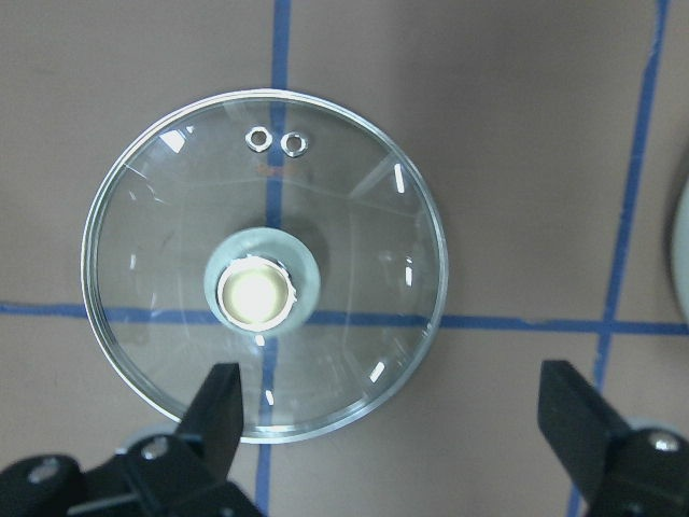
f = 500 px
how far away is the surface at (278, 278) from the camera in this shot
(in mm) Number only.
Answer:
269
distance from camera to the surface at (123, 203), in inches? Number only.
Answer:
12.6
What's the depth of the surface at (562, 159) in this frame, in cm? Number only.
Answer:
33.2
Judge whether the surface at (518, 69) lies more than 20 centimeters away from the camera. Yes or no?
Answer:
yes
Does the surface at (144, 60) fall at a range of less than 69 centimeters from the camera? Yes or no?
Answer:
yes
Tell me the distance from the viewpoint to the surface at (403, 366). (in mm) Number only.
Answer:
352
